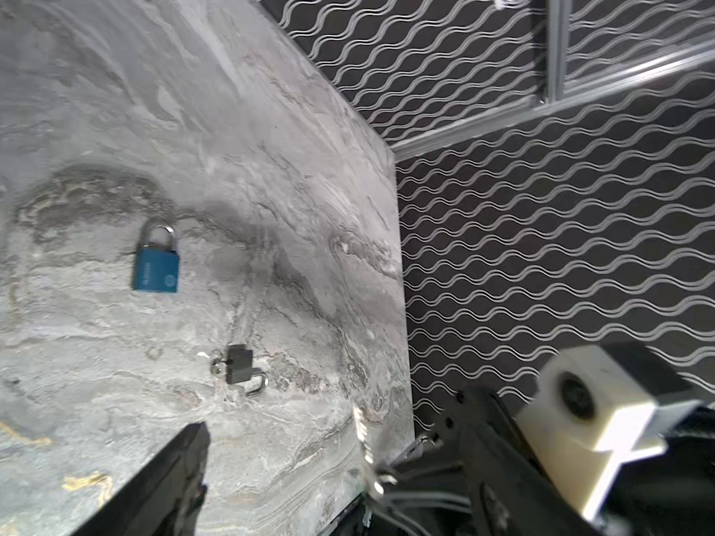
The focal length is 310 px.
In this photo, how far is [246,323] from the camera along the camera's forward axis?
0.371m

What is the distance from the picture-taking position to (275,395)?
40.2 cm

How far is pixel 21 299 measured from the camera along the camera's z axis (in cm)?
20.1

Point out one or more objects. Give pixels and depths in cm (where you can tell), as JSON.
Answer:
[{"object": "key", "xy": [364, 443]}, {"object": "small dark padlock", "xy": [242, 370], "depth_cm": 34.6}]

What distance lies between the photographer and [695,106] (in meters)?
0.633

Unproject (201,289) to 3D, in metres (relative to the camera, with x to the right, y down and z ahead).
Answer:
(-0.166, 0.020, 0.323)

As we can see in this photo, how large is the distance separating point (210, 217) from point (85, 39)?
17.5 centimetres

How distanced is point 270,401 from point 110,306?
0.213 m

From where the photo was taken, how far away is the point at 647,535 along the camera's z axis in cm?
19.5

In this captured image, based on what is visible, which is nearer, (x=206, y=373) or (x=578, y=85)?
(x=206, y=373)

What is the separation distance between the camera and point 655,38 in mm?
620

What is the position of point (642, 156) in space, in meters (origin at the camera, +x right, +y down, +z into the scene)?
(0.573, -0.212, 0.662)

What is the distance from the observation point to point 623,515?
0.203 m

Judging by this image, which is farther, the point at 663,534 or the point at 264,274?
the point at 264,274

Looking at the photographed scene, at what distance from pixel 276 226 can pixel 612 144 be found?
2.396 feet

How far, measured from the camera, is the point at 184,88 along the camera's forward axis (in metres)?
0.324

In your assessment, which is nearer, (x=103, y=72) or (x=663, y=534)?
(x=663, y=534)

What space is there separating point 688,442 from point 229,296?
373 mm
